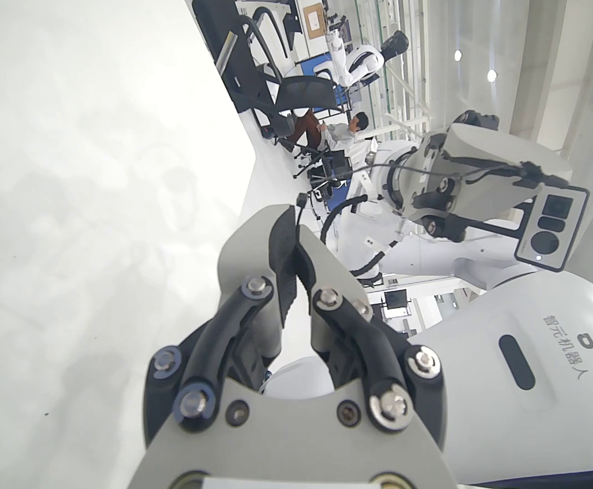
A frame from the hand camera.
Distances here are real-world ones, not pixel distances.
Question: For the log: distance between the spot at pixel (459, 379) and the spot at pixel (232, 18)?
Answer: 54.7 in

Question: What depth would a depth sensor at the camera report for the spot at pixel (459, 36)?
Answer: 182.6 in

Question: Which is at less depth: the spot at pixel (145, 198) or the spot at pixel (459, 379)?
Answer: the spot at pixel (145, 198)

